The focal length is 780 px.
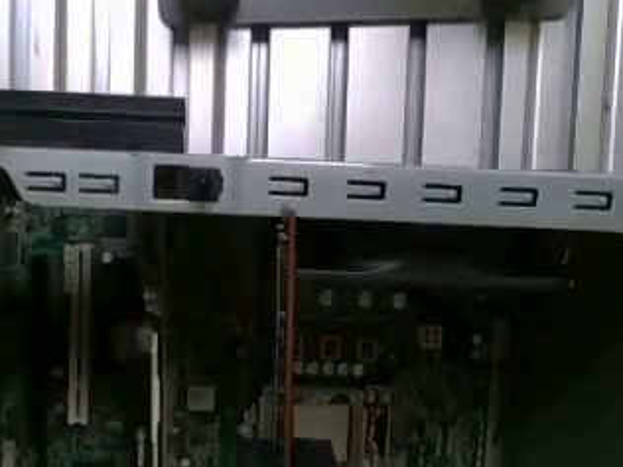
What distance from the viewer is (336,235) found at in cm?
24.7

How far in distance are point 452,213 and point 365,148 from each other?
17.1 cm

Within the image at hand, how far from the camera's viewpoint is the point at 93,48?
0.38 metres

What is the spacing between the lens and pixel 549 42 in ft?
1.33

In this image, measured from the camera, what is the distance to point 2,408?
14.52 inches

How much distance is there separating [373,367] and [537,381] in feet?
0.25

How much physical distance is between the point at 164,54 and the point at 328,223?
177 mm

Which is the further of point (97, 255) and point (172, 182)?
point (97, 255)

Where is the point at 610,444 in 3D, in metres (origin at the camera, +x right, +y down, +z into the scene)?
(0.111, 0.079, 0.302)

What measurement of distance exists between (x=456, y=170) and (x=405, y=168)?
0.049 ft

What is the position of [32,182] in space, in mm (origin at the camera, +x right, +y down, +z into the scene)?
(-79, -15, 213)

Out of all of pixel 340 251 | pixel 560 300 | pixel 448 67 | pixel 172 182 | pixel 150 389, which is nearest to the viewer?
pixel 172 182

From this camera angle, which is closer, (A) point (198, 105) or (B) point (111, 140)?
(B) point (111, 140)

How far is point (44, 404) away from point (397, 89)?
0.768 ft

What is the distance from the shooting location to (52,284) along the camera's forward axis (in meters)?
0.36

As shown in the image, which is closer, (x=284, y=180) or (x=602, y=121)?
(x=284, y=180)

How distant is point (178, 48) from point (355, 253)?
0.18 metres

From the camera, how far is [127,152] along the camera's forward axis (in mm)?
217

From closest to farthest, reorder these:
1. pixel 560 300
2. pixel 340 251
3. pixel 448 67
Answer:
pixel 340 251
pixel 560 300
pixel 448 67

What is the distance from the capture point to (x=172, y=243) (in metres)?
0.37

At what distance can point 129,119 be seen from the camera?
24.5 centimetres

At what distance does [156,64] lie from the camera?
1.246 ft

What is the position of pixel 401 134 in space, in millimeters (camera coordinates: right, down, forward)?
(44, -49, 398)
